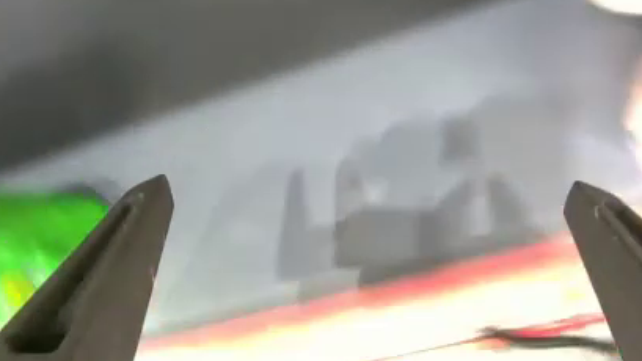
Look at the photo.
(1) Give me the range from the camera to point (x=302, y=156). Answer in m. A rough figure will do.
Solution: 0.30
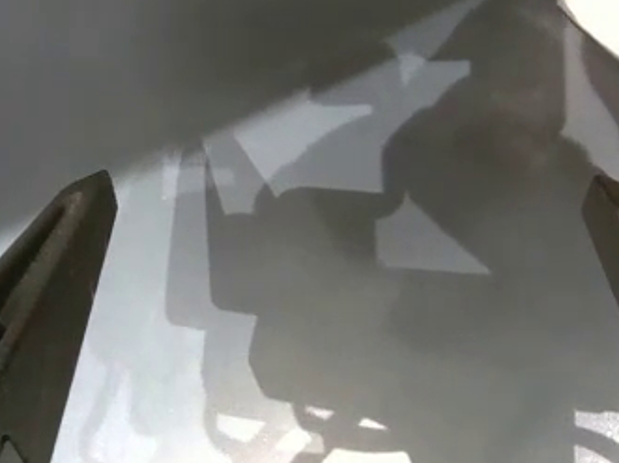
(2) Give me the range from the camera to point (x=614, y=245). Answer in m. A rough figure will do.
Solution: 0.12
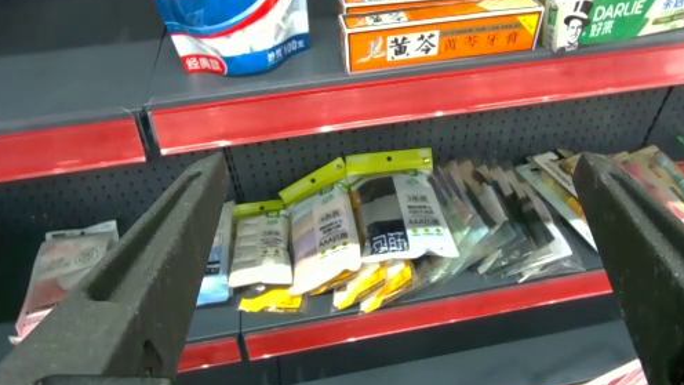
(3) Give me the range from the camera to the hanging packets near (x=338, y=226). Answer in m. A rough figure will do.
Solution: 0.75
